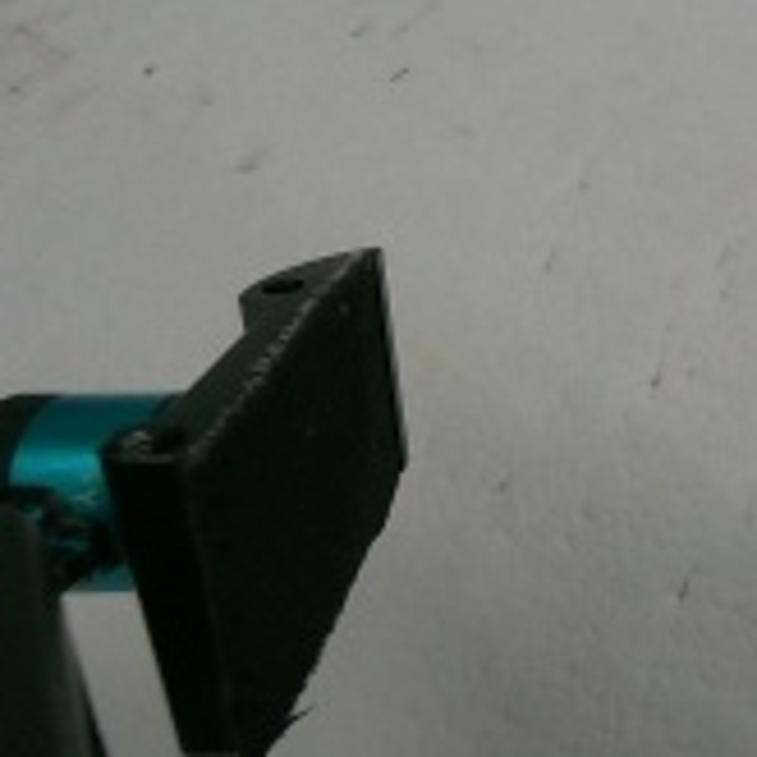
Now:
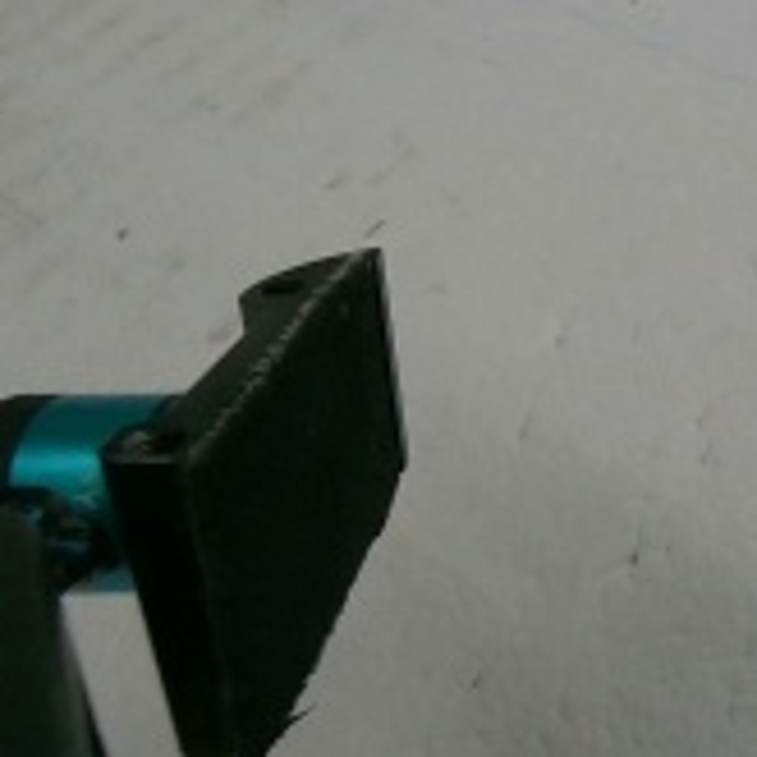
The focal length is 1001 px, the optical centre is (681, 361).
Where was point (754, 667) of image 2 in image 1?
out of view
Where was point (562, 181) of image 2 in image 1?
[584, 38]
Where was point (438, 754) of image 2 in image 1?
[465, 546]
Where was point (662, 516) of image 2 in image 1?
[682, 344]
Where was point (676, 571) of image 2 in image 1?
[695, 393]
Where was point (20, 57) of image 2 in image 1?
out of view
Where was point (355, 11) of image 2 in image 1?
out of view
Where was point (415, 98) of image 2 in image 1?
out of view
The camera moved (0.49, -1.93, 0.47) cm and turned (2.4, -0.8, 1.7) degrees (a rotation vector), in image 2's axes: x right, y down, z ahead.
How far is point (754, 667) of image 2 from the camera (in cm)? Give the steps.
Same point in image 1: out of view, so can't triangulate
Estimated depth ≈ 13.7 cm
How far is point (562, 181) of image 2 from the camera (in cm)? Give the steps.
Same point in image 1: (584, 38)
Lens distortion: small
Corrected for the turn = (584, 38) rotated by (-2.4, 0.8, -1.7) degrees = (590, 87)
Disparity in y = 87 − 181 = -94 px
Pixels from centre = 87 − 361 = -274 px
Depth = (focal length × move down − pixels from centre × move ahead) / disparity = (1001 × (-1.93) − (-274) × 0.47) / (-94) = (-1931.93 − (-128.78)) / (-94) = -1803.15 / (-94) = 19.2 cm
